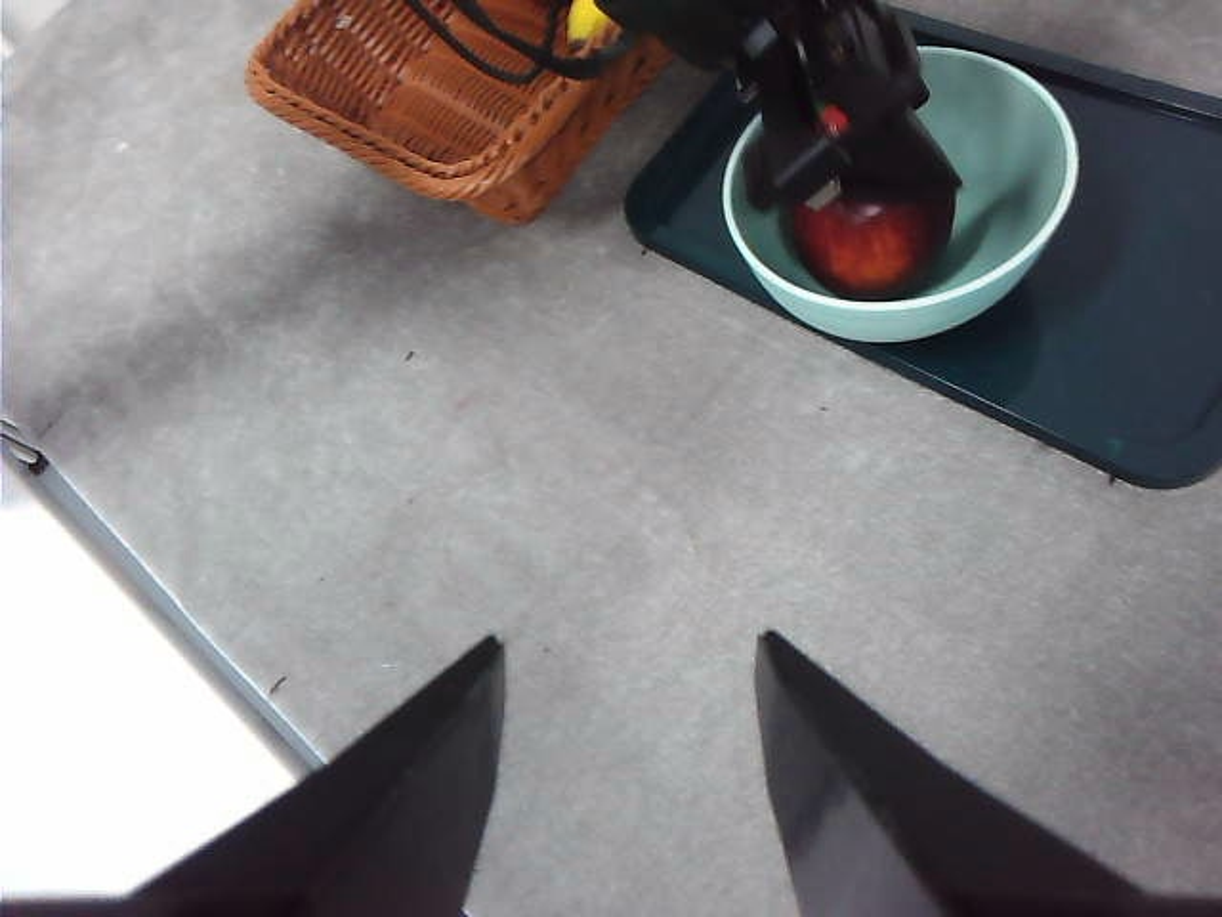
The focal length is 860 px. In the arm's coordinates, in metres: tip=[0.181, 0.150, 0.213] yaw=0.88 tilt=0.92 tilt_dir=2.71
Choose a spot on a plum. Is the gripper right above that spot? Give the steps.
Plum: at (869, 237)
Going straight down, the gripper lands at: (806, 821)
Offset right in the image ≈ 0.046 m
Offset up in the image ≈ 0.182 m
Image right, in the arm's axes = (cos(yaw), sin(yaw)) = (cos(0.88), sin(0.88)) = (0.637, 0.771)
Image up, in the arm's axes = (-sin(yaw), cos(yaw)) = (-0.771, 0.637)
Move = offset right × image right + offset up × image up = 0.046 × (0.637, 0.771) + 0.182 × (-0.771, 0.637) = (-0.111, 0.151) m
Target = tip + move = (0.181, 0.150) + (-0.111, 0.151) = (0.070, 0.301) m
Distance to move = √((-0.111)² + 0.151²) = 0.187 m
Lined up (within 0.02 m)? 0.187 ≥ 0.02, so no
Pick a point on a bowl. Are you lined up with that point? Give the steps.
Bowl: at (1012, 155)
Going straight down, the gripper lands at: (806, 821)
Offset right in the image ≈ 0.103 m
Offset up in the image ≈ 0.224 m
Image right, in the arm's axes = (cos(yaw), sin(yaw)) = (cos(0.88), sin(0.88)) = (0.637, 0.771)
Image up, in the arm's axes = (-sin(yaw), cos(yaw)) = (-0.771, 0.637)
Move = offset right × image right + offset up × image up = 0.103 × (0.637, 0.771) + 0.224 × (-0.771, 0.637) = (-0.107, 0.222) m
Target = tip + move = (0.181, 0.150) + (-0.107, 0.222) = (0.074, 0.372) m
Distance to move = √((-0.107)² + 0.222²) = 0.246 m
Lined up (within 0.02 m)? 0.246 ≥ 0.02, so no
